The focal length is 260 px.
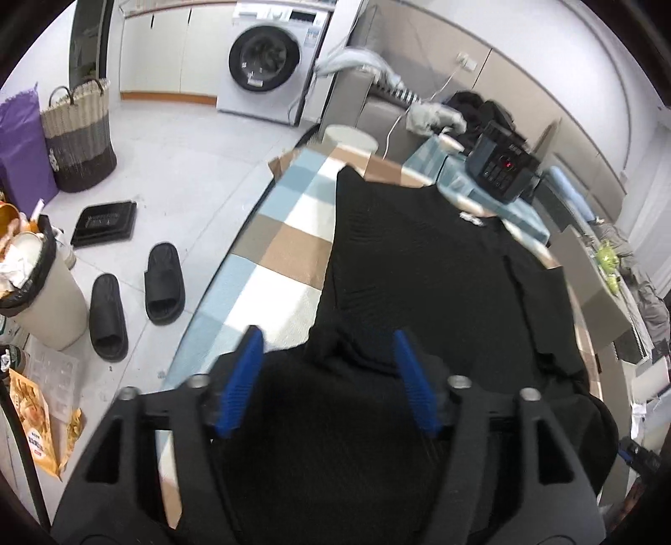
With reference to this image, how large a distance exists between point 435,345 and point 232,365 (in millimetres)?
181

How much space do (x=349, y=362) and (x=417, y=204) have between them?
260 millimetres

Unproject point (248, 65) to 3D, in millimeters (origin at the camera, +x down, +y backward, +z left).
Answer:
(-1436, -1395, 563)

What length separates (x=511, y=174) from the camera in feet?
2.420

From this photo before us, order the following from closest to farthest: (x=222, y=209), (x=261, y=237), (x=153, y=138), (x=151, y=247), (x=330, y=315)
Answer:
(x=330, y=315), (x=261, y=237), (x=151, y=247), (x=222, y=209), (x=153, y=138)

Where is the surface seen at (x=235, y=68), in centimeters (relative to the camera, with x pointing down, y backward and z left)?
(-140.2, -138.2, 65.2)

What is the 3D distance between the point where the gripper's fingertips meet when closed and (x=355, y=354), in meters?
0.054

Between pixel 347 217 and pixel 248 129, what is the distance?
66.08 inches

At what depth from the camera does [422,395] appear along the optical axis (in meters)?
0.070

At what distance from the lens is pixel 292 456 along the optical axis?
11.8 centimetres

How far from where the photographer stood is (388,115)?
1.317 meters

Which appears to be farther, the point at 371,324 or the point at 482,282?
the point at 482,282

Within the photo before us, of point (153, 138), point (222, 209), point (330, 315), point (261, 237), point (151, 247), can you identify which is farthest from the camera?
point (153, 138)

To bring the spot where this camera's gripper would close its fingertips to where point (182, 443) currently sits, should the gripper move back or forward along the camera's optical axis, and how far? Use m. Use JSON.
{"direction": "back", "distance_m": 0.088}

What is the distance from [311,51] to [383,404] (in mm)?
1876

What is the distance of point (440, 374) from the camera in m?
0.074

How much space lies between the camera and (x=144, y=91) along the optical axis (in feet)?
5.308

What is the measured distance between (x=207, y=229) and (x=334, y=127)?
36.94 inches

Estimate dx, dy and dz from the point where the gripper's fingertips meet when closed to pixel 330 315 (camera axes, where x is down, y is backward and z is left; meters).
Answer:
(0.005, -0.057, -0.004)

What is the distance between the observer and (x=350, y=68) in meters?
1.150

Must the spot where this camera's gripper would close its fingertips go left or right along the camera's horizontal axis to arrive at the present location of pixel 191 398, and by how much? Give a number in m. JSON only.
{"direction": "left", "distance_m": 0.038}

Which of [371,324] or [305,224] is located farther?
[305,224]

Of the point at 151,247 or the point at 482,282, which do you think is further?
the point at 151,247

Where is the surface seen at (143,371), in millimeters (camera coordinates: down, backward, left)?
(307, -542, 515)

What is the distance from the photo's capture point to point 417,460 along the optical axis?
126 millimetres

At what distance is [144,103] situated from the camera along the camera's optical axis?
5.329 feet

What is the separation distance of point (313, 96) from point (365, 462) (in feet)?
6.002
